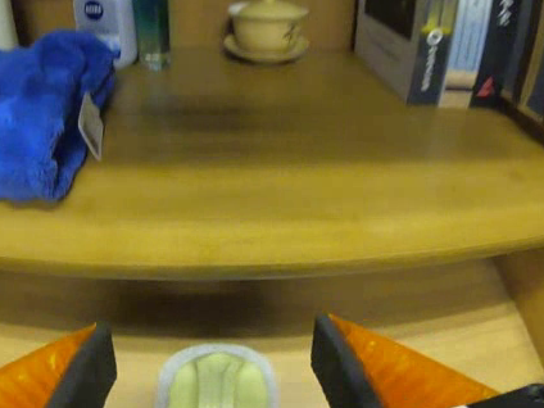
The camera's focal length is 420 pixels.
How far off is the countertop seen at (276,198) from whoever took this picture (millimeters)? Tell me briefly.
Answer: About 225 millimeters.
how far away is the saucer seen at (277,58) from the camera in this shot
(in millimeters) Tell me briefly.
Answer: 377 millimeters, roughly.
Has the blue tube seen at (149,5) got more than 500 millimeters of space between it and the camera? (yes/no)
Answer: No
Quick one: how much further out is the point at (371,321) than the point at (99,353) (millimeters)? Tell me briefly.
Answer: Looks like 166 millimeters.
